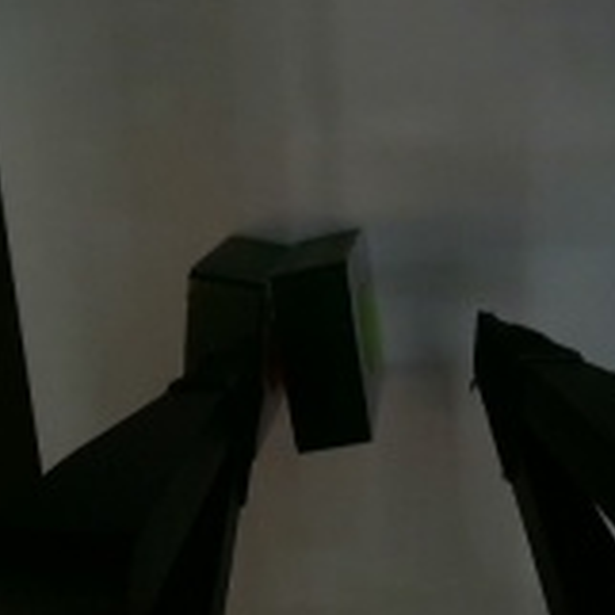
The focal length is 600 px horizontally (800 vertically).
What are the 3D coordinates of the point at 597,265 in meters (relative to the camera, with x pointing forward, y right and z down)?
(0.161, 0.081, -0.009)

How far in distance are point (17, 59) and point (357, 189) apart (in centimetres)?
10.4

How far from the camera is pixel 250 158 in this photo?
172 mm

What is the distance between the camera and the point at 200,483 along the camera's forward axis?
0.10 meters

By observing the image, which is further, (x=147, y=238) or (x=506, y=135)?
(x=147, y=238)

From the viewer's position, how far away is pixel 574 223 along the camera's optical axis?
16.0cm

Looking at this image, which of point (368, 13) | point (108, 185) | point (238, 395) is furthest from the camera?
point (108, 185)

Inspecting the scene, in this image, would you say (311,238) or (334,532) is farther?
(334,532)

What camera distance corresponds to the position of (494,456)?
0.587 ft

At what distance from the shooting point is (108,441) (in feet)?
0.32

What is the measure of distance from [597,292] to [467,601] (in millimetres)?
85

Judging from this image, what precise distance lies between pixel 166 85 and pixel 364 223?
64 mm

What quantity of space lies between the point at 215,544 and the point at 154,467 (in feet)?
0.10

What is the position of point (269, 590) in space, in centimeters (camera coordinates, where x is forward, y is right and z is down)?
(20.3, -1.3, 7.1)

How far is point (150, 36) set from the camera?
17.0 cm

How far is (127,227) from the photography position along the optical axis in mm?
183

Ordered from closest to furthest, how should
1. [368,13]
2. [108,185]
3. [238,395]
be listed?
[238,395], [368,13], [108,185]

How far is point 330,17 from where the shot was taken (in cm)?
16.0

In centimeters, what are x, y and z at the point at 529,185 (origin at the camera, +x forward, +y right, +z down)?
(16.0, 6.1, -2.5)

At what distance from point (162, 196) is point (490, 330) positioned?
10.1cm

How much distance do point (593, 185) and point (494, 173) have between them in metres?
0.03

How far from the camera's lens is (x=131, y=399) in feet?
0.64

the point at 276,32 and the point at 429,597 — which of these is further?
the point at 429,597
